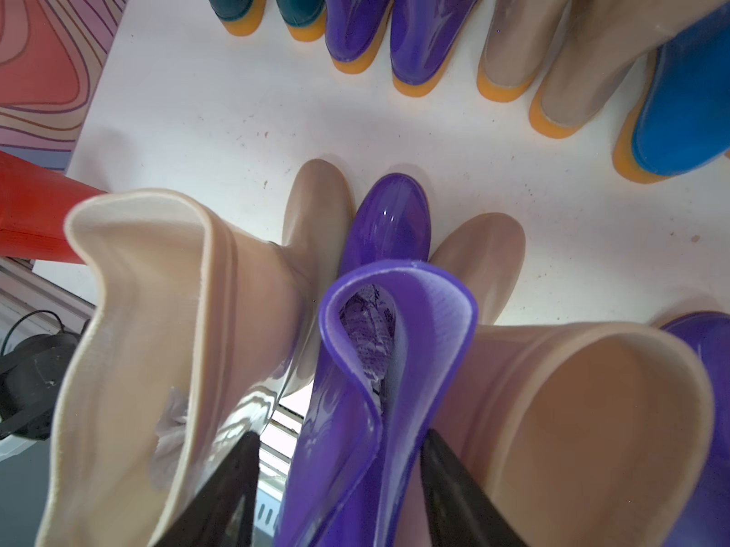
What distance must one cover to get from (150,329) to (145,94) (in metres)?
0.459

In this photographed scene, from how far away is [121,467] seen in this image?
0.139 metres

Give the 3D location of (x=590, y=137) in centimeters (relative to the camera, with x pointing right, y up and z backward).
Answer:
(24.4, 13.9, -35.5)

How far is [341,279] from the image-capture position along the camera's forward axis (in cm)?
9.9

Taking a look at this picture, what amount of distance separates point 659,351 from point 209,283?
5.35 inches

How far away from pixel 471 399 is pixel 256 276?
9.9 cm

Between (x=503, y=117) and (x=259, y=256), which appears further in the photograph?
(x=503, y=117)

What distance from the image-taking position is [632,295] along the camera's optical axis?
33.9 cm

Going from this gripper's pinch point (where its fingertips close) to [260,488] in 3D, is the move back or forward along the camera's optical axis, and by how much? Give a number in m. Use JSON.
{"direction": "back", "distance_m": 0.021}

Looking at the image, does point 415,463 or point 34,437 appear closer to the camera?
point 415,463

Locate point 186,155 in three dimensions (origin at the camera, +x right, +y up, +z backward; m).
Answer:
(-0.254, 0.156, -0.415)

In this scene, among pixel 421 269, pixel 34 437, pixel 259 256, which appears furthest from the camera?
pixel 34 437

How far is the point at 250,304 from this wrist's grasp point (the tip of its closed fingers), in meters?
0.069

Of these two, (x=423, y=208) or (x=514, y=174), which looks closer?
(x=423, y=208)

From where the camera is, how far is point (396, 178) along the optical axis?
0.328m

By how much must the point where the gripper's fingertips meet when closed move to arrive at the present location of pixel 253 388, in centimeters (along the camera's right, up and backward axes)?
(-4.9, -0.3, -5.5)

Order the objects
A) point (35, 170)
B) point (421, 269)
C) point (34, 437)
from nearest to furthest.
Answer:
point (421, 269)
point (34, 437)
point (35, 170)

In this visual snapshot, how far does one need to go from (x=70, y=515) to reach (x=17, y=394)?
0.802 feet

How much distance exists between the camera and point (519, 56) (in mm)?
307

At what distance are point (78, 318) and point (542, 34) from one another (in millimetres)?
640

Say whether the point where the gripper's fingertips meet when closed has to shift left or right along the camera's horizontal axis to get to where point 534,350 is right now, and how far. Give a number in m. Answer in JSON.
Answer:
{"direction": "right", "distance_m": 0.056}

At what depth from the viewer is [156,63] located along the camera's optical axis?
1.421ft

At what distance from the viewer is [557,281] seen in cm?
34.8

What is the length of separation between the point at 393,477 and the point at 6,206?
1.437 feet

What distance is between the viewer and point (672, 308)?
334mm

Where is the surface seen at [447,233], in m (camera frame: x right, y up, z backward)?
(0.094, 0.044, -0.366)

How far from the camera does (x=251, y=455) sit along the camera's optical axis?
0.080m
